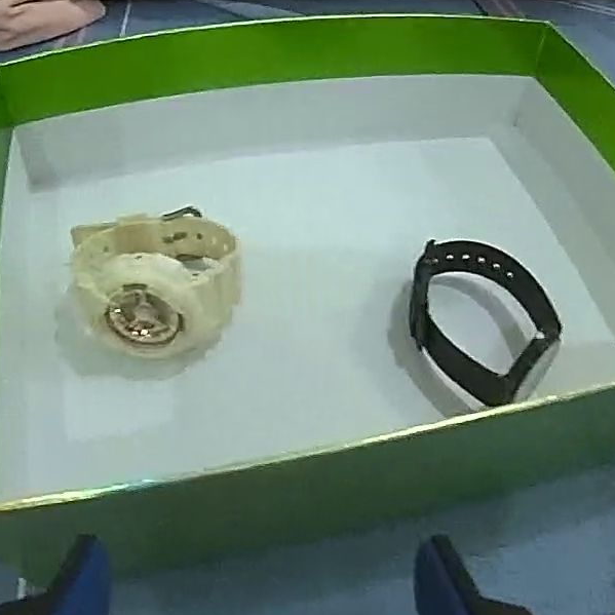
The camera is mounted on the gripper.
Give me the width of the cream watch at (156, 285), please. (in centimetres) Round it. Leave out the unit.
6
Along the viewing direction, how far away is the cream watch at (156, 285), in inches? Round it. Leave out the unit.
8
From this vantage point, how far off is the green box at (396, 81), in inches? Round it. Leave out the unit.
11
